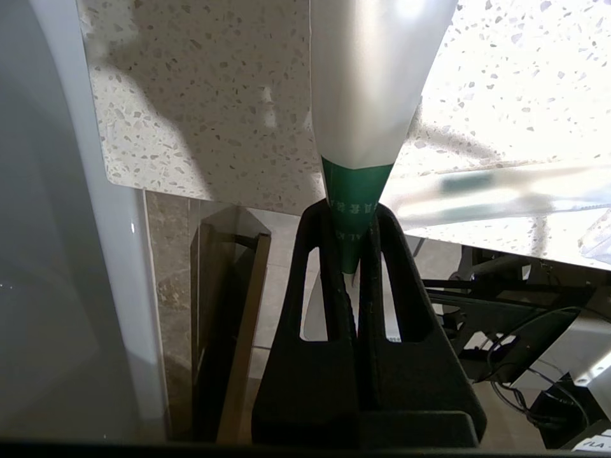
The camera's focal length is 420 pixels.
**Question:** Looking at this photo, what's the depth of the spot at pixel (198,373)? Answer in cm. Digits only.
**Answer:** 95.0

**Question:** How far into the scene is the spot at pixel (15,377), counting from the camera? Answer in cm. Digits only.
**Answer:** 108.3

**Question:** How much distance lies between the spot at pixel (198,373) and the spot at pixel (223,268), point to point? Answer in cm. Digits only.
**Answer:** 26.1

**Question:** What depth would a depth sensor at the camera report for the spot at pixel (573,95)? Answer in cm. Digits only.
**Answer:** 20.0

